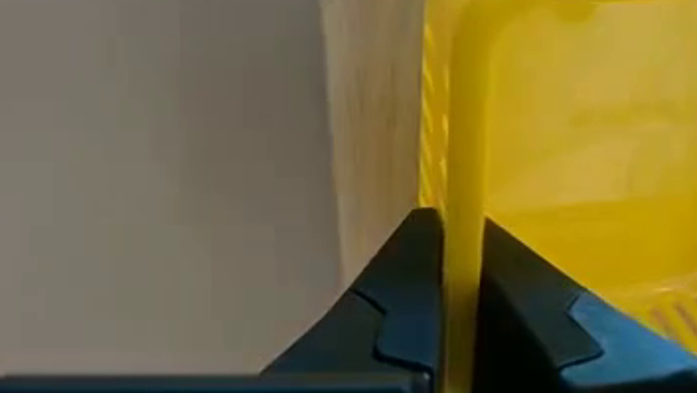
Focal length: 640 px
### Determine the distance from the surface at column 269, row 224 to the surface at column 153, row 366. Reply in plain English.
Estimated: 65 mm.

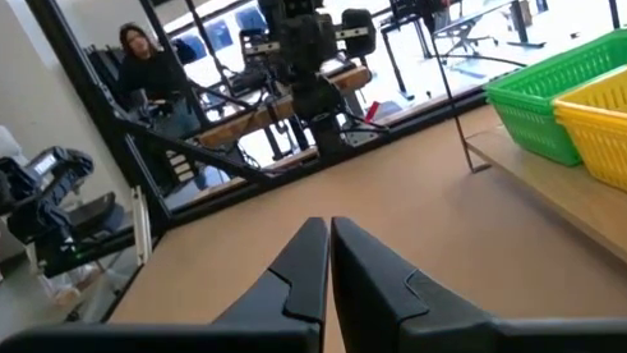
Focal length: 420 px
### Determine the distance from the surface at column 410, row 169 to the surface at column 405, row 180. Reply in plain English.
Estimated: 40 mm.

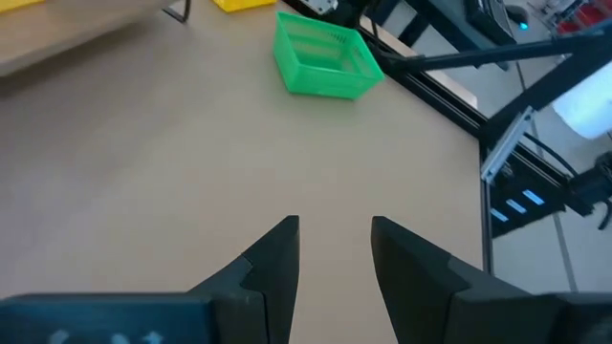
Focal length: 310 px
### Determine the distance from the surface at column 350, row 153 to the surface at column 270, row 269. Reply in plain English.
Estimated: 402 mm.

